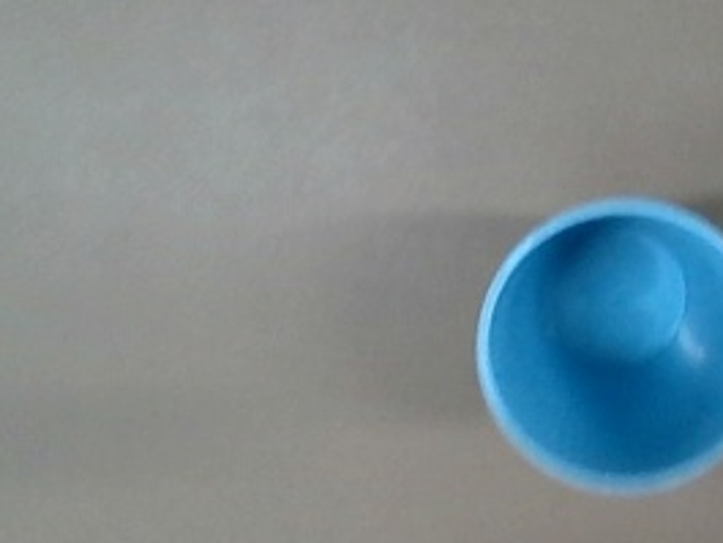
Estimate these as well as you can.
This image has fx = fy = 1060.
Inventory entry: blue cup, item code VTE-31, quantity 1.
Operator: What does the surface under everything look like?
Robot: Plain and greyish
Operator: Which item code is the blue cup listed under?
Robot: The blue cup is listed under item code VTE-31.
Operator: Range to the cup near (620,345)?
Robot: 38.7 centimeters
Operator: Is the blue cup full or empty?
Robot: It looks empty
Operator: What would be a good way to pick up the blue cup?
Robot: Grip it gently by its rim or sides and lift it straight up.
